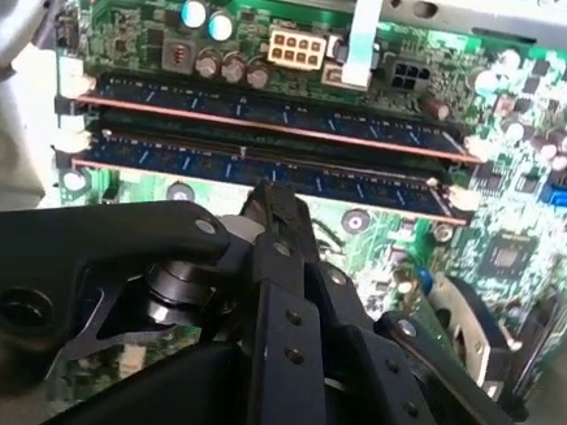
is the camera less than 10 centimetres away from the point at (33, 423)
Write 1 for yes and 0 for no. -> 1
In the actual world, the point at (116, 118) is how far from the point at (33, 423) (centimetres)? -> 14.6
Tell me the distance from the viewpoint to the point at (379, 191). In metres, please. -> 0.188
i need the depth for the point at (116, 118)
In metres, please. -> 0.190
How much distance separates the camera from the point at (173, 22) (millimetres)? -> 181
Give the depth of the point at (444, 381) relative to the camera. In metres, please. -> 0.103
